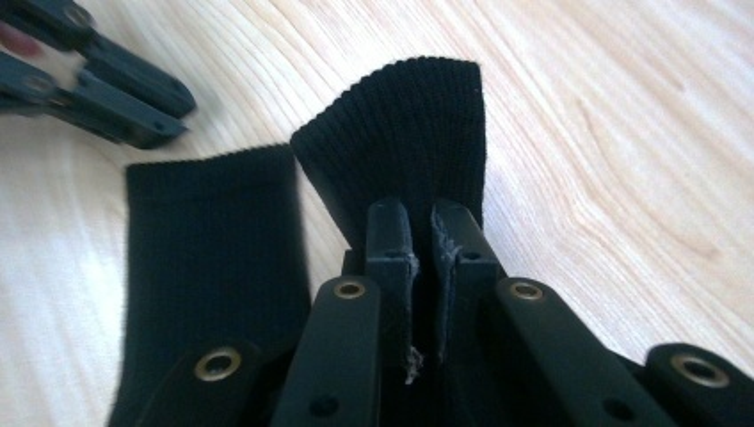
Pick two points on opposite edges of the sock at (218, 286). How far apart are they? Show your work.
Actual size ≈ 7.4 cm
Opposite edges: (128, 280), (306, 292)
Size in the image = √((306 - 128)² + (292 - 280)²) = 178 px
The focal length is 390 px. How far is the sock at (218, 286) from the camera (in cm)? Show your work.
Distance = focal length · actual size / size in the image = 390 · 7.4 / 178 = 16.2 cm
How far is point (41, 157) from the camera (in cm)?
17.5
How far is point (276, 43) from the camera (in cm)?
20.3
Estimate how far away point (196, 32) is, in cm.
20.2
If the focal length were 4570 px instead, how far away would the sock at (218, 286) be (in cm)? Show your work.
Distance = focal length · actual size / size in the image = 4570 · 7.4 / 178 = 190.0 cm
